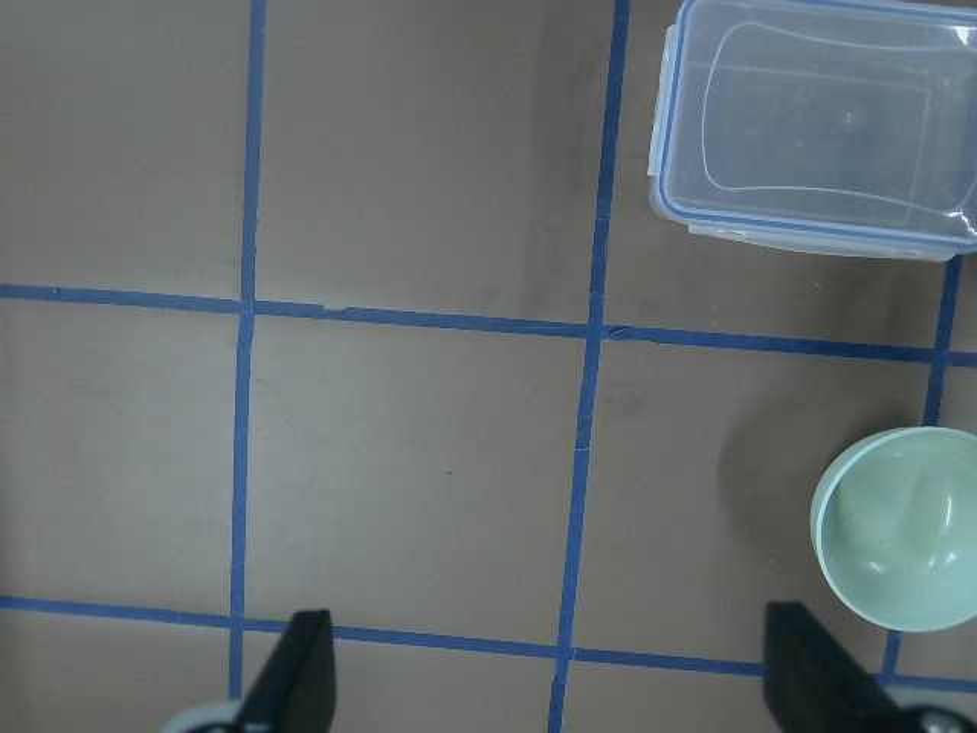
Looking down from my wrist, is the green bowl located at (893, 507) off to my left? Answer yes or no.
Answer: no
What's the camera depth reading for the green bowl located at (893, 507)?
Answer: The green bowl located at (893, 507) is at a depth of 19 in.
